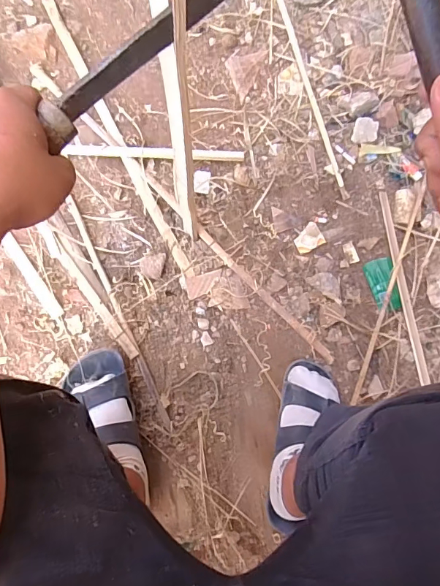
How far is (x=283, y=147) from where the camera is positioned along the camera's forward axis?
0.854 meters

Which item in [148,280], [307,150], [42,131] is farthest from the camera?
[307,150]

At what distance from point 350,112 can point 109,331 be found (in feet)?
2.162

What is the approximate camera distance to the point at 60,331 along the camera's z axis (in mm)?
738

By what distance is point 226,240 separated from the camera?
2.597ft

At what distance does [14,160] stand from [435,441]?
1.153ft

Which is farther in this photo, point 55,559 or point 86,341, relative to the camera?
point 86,341

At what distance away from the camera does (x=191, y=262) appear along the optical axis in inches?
30.21

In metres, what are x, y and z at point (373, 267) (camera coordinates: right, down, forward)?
(0.293, -0.049, 0.797)

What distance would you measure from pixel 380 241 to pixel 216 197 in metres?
0.329

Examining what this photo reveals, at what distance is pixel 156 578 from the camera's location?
0.344 m

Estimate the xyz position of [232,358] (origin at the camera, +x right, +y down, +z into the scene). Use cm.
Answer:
(2.1, 11.5, 73.6)

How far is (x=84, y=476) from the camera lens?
1.077ft

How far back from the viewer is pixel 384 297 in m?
0.784

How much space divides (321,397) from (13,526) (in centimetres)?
51.1

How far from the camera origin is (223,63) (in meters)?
0.913

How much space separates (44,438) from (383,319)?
0.639 metres

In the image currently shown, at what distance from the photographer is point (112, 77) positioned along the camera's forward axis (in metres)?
0.310

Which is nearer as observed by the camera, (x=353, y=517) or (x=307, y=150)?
(x=353, y=517)

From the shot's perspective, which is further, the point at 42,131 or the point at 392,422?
the point at 392,422

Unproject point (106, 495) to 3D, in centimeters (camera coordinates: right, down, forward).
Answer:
(-9.2, 16.4, 33.9)

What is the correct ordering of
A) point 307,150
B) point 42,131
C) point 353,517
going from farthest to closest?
point 307,150 > point 353,517 > point 42,131

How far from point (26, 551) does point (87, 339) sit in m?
0.468
